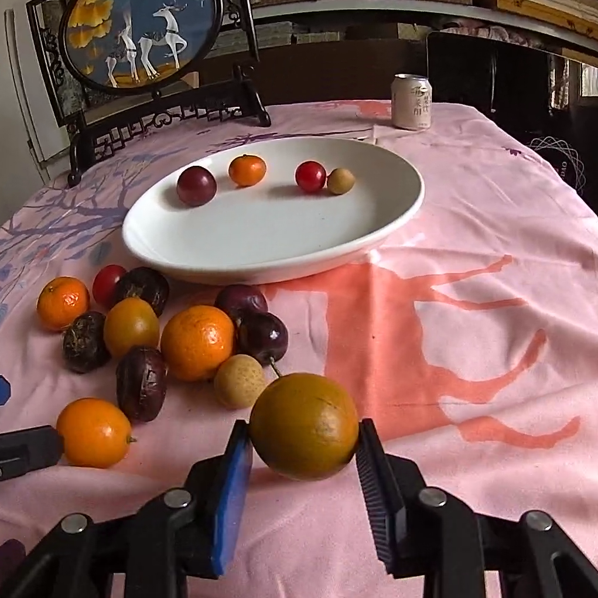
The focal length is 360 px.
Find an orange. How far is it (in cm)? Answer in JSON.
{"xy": [199, 341], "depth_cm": 17.0}
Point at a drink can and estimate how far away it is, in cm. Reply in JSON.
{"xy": [410, 92], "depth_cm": 44.0}
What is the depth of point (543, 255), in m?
0.232
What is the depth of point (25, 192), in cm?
110.6
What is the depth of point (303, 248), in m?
0.259
